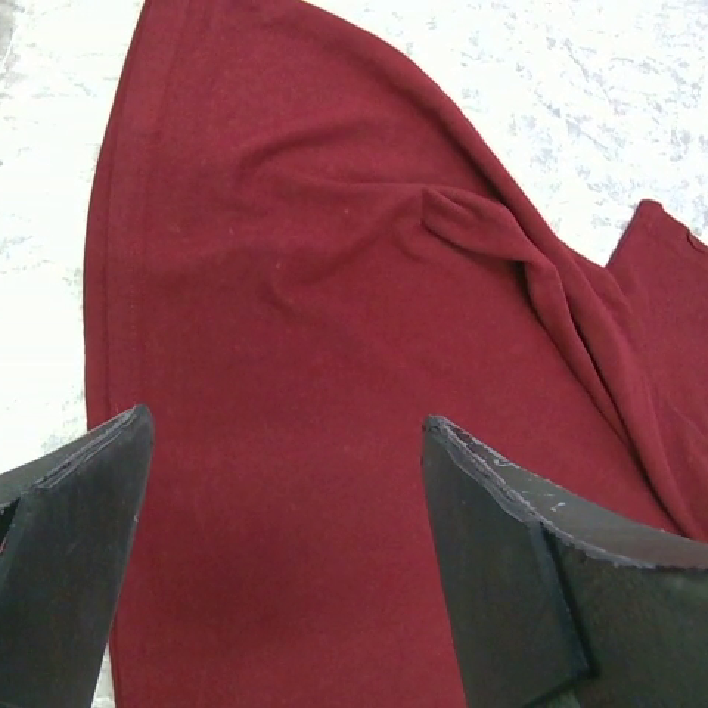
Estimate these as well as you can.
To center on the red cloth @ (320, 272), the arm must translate right.
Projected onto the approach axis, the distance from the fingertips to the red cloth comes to 0.173 meters.
